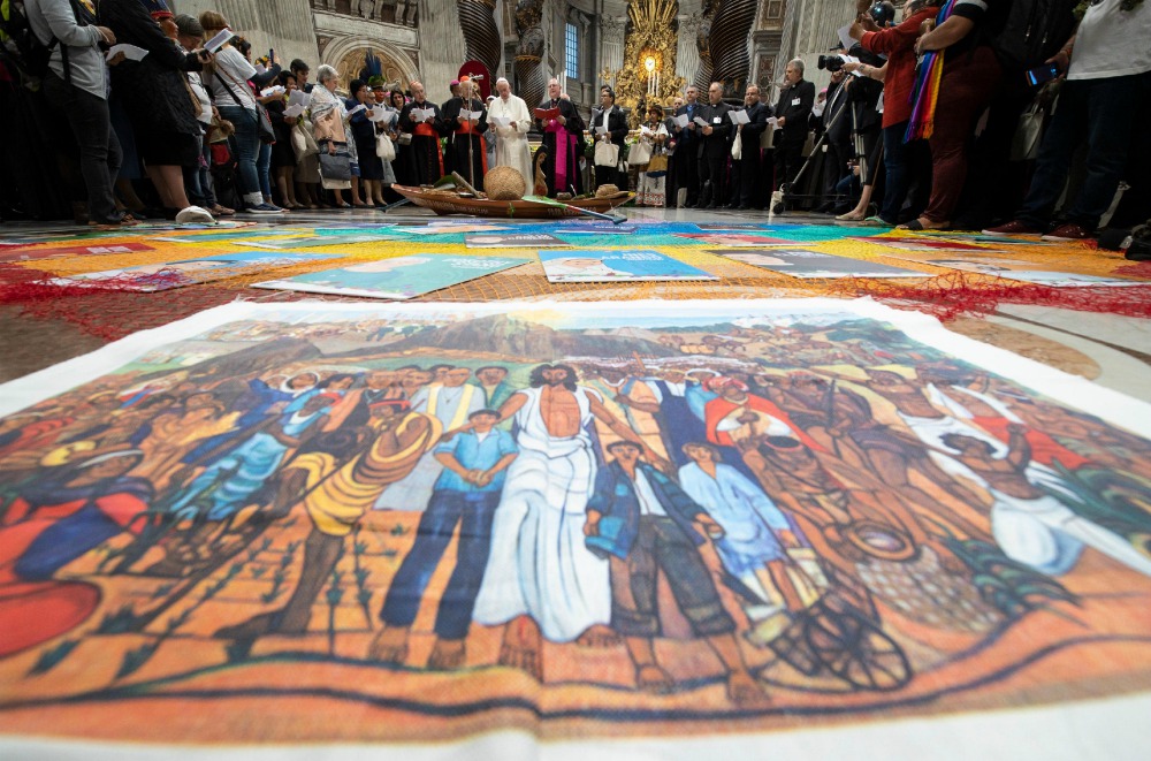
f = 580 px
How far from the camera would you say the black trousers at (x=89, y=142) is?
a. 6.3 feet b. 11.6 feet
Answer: b.
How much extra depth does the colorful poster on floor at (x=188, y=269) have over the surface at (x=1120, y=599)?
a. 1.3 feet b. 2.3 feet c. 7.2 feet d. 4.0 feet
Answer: d.
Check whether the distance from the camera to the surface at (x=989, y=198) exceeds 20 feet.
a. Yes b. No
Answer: b.
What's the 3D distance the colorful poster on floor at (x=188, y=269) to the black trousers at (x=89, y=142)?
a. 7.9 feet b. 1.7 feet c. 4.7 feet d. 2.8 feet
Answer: a.
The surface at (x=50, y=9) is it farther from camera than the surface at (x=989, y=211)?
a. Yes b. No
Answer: b.
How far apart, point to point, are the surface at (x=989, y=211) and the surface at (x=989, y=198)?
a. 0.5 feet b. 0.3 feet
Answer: b.
